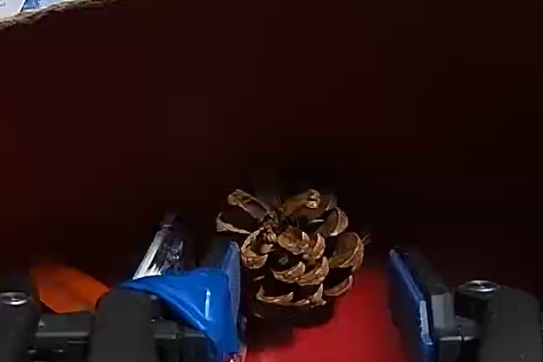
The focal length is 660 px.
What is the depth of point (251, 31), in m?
0.18
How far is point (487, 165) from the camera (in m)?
0.21
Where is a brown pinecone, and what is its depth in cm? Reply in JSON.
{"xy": [303, 253], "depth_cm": 20.3}
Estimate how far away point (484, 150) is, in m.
0.21
